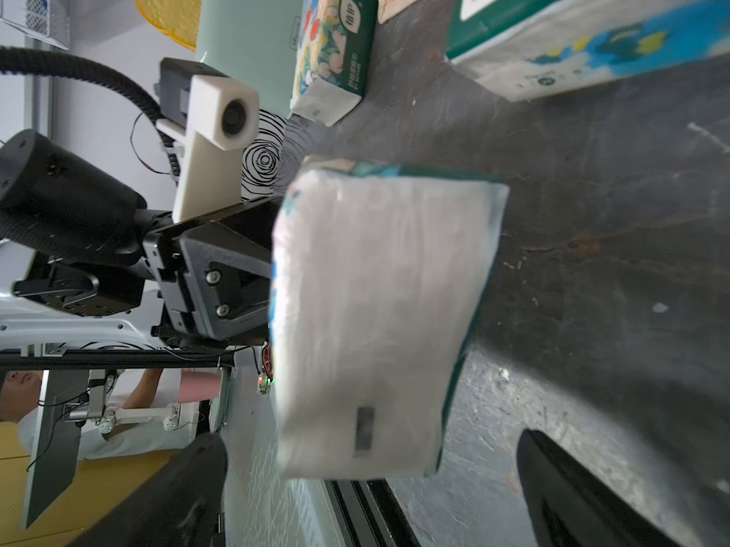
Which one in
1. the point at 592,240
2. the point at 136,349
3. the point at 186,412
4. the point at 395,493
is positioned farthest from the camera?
the point at 186,412

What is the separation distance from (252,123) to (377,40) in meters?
0.21

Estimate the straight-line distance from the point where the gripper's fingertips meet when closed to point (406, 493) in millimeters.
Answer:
129

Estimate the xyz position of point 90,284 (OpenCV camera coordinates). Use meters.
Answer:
(-0.219, 0.008, 0.248)

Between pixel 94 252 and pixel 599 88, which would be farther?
pixel 94 252

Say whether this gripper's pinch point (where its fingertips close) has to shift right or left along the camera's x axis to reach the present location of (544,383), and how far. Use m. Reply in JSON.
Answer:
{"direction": "right", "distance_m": 0.074}

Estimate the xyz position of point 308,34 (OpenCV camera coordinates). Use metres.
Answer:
(-0.058, -0.230, 0.316)

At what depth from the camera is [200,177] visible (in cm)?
18.9

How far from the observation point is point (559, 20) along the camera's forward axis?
9.1cm

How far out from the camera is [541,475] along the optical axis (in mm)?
82

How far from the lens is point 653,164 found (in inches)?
4.16

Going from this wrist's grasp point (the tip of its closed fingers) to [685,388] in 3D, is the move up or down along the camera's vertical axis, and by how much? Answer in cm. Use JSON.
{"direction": "up", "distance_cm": 1.7}

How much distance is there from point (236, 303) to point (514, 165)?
0.569 ft

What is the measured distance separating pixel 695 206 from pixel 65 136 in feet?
2.68

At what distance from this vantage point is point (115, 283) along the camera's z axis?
0.26m

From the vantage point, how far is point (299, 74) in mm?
332

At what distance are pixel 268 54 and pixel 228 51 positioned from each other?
0.180 feet

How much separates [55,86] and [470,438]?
78.7 cm

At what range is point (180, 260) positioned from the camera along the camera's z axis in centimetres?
18.7

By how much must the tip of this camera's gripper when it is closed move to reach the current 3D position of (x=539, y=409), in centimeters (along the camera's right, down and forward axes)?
(7.2, 0.4, 3.4)

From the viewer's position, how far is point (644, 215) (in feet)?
0.35

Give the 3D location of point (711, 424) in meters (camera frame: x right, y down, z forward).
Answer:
(0.101, 0.041, 0.087)

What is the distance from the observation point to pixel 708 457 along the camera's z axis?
0.09 metres

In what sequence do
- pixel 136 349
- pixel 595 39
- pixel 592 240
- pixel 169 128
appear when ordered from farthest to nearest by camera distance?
pixel 136 349
pixel 169 128
pixel 592 240
pixel 595 39

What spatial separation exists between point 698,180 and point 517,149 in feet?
0.24

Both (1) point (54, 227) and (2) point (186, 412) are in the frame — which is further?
(2) point (186, 412)

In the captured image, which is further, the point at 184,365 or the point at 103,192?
the point at 184,365
